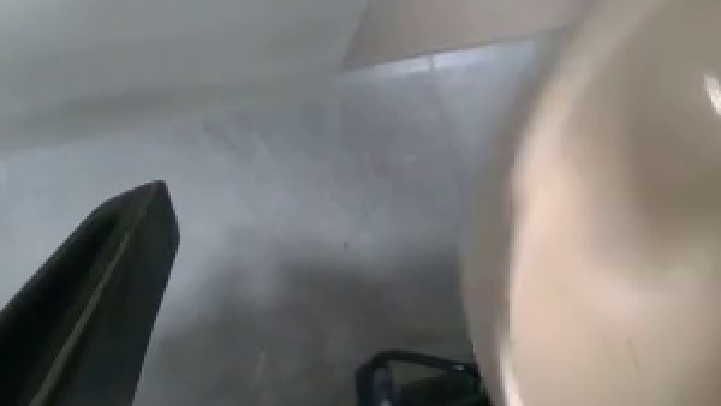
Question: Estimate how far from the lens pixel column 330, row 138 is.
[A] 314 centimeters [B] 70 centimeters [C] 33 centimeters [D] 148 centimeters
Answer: [B]

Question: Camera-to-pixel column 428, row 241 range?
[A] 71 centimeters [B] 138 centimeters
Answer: [A]

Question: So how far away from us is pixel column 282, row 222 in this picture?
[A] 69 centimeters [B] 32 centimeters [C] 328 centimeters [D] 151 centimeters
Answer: [A]

